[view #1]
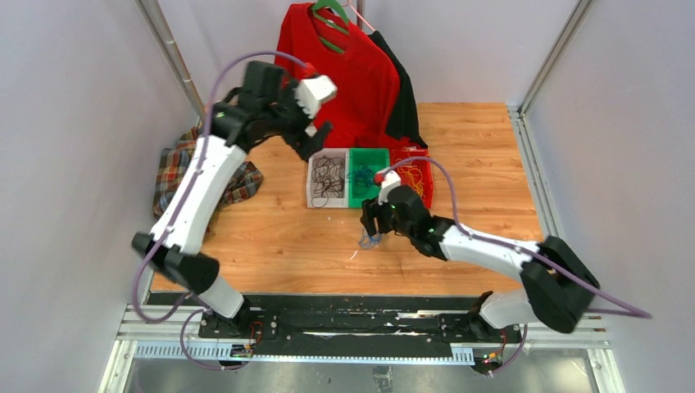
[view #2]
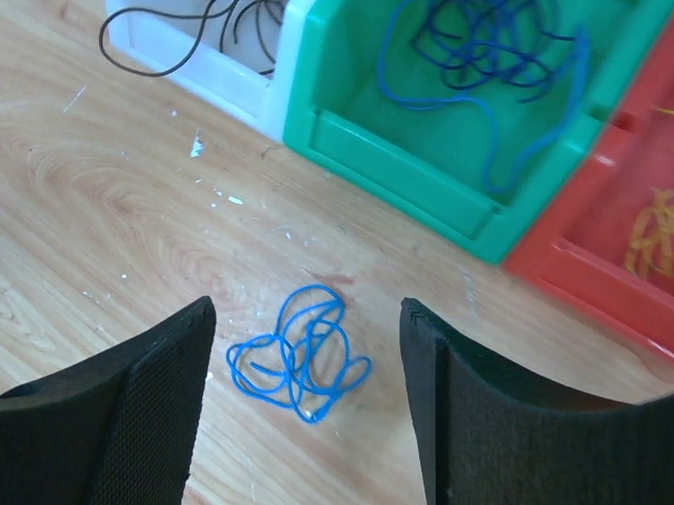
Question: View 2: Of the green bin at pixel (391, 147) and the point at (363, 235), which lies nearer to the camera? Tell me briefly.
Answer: Going with the green bin at pixel (391, 147).

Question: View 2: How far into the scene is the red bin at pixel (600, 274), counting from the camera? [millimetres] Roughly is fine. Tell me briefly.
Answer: 186 millimetres from the camera.

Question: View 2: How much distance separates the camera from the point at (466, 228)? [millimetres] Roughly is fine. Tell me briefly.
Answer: About 205 millimetres.

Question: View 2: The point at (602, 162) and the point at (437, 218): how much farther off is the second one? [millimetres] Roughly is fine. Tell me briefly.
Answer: Estimated 49 millimetres.

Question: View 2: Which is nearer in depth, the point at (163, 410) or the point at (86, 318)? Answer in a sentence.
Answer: The point at (163, 410) is nearer the lens.

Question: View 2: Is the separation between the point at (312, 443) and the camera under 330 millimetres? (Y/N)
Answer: Y

